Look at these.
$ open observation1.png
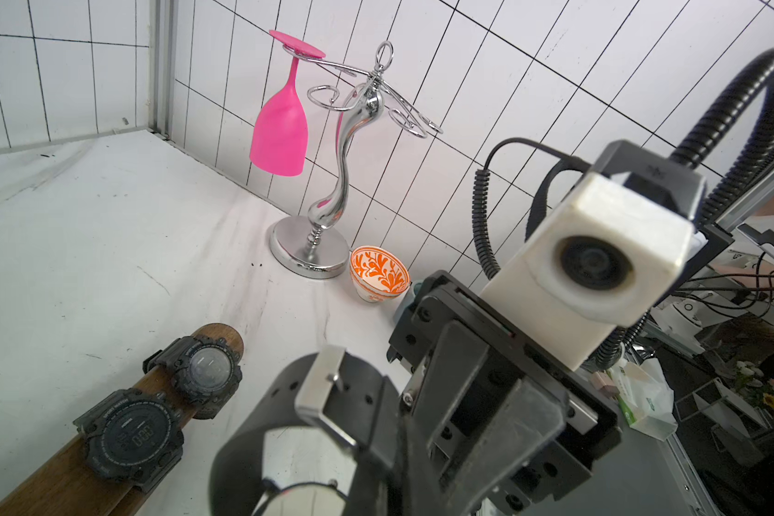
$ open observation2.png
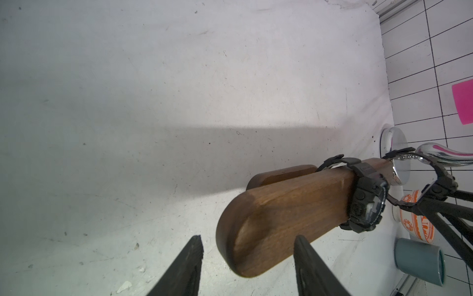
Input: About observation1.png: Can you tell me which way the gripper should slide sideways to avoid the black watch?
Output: right
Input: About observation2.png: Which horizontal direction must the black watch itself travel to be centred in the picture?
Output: left
